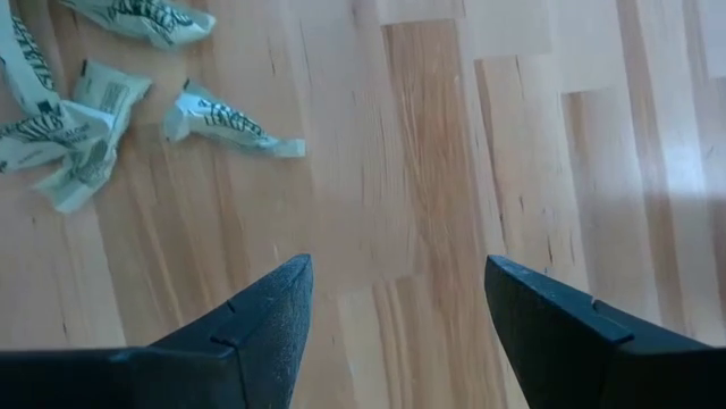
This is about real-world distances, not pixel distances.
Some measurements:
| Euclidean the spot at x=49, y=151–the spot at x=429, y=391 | 7.4 inches. |
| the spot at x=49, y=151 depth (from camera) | 5.2 inches. |
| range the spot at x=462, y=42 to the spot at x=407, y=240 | 3.9 inches. |
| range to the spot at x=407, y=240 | 6.9 inches. |
